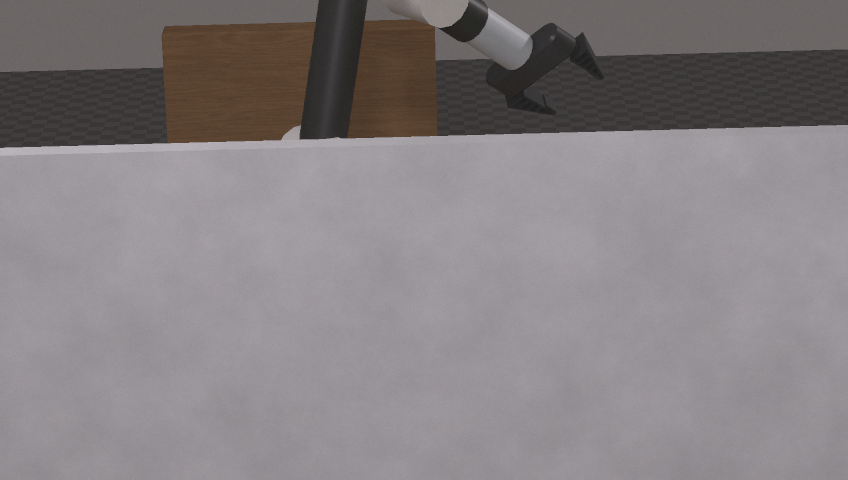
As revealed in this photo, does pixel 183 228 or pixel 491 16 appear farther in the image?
pixel 491 16

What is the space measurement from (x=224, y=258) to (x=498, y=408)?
24.0cm

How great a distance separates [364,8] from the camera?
2615 mm

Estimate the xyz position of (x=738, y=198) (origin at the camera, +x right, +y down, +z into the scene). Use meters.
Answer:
(0.235, -0.031, 1.967)

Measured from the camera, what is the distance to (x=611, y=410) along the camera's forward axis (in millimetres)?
2021

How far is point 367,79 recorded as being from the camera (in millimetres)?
5048

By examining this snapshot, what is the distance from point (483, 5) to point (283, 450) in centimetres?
80.8

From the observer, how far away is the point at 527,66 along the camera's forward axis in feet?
9.084

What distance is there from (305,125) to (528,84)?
0.926ft

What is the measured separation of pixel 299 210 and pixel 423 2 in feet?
2.343

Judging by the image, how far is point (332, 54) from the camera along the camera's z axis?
8.560ft

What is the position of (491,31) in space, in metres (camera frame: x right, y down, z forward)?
(0.069, -0.215, 2.715)

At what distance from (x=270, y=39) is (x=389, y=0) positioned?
7.727ft

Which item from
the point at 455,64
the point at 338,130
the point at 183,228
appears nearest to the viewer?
the point at 183,228

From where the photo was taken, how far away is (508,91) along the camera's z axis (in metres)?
2.794

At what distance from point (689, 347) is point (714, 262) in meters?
0.070

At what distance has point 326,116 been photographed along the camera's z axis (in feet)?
8.601

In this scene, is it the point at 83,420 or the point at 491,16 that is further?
the point at 491,16

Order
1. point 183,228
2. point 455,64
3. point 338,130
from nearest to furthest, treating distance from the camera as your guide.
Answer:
1. point 183,228
2. point 338,130
3. point 455,64

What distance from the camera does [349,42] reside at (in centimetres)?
260.9

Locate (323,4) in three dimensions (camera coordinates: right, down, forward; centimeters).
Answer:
(-9.9, -23.3, 260.7)

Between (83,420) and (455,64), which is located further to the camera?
(455,64)

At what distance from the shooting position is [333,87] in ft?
8.582
